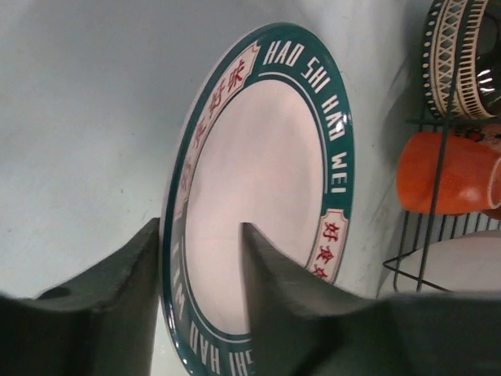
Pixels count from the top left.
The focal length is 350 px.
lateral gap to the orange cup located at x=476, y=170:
19 cm to the right
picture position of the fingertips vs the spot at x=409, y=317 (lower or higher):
higher
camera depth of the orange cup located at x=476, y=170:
24 cm
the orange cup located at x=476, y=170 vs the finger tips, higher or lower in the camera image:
higher
